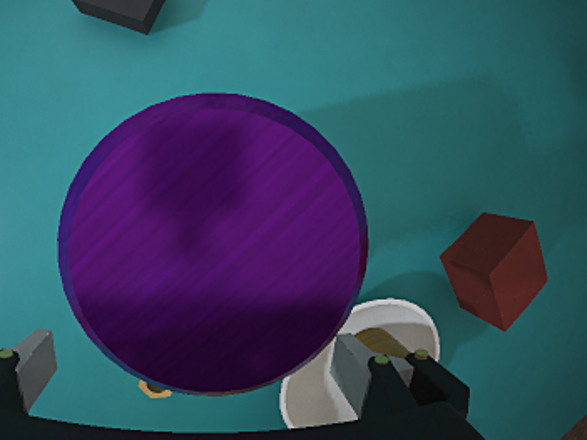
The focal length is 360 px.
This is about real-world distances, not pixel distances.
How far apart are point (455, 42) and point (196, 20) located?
0.172 meters

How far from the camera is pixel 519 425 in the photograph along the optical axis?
0.999 feet

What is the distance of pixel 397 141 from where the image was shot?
0.685 ft

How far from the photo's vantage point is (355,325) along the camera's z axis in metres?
0.213

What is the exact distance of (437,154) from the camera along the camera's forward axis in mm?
218

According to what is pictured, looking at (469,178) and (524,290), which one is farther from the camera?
(469,178)

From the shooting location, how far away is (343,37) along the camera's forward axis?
192mm

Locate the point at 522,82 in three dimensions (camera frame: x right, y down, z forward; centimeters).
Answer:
(18.8, -10.0, 23.6)

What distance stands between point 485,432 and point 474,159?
26.1cm

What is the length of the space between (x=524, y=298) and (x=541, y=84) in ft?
0.568

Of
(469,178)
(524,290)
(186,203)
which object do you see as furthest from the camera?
(469,178)

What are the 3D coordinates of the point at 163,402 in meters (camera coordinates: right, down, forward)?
(-0.074, 0.114, 0.193)

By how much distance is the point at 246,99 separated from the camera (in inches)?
2.62

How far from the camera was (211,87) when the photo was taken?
17.5 cm

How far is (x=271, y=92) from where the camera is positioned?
7.26 inches

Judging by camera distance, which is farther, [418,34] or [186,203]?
[418,34]

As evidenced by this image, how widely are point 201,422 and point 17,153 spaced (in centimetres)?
19.8
